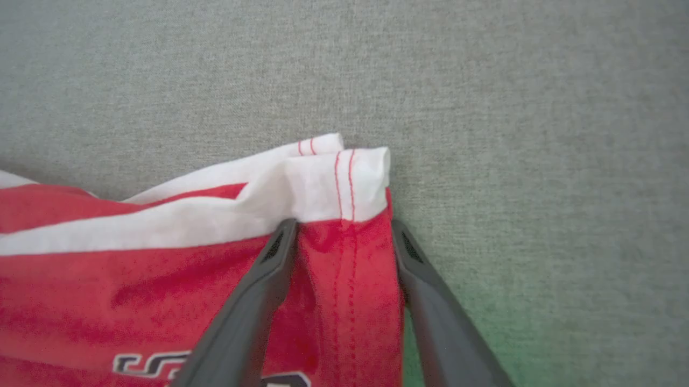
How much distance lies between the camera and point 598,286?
8.4 cm

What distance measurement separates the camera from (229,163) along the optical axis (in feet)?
0.360

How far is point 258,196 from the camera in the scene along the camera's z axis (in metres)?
0.098

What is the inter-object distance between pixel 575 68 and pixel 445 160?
0.205ft

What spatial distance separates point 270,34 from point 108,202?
0.347 feet

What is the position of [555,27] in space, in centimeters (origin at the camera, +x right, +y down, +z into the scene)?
(8.6, -7.6, 10.4)

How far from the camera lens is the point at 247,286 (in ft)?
0.252

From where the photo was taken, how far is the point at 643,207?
0.085 meters

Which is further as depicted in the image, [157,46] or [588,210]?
[157,46]

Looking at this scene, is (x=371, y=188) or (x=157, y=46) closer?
(x=371, y=188)

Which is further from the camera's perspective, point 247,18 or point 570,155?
point 247,18

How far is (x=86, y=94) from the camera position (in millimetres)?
143

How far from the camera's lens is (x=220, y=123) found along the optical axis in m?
0.119

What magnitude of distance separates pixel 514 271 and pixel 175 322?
126 mm

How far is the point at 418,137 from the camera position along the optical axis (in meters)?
0.103

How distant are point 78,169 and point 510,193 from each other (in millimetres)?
200

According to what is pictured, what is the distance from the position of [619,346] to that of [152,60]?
0.778ft

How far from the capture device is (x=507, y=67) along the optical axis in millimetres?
103

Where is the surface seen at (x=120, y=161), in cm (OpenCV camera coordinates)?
(-11.0, -2.5, 12.6)

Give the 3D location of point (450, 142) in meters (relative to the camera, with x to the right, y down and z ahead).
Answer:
(0.040, -0.027, 0.100)

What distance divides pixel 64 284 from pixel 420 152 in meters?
0.151
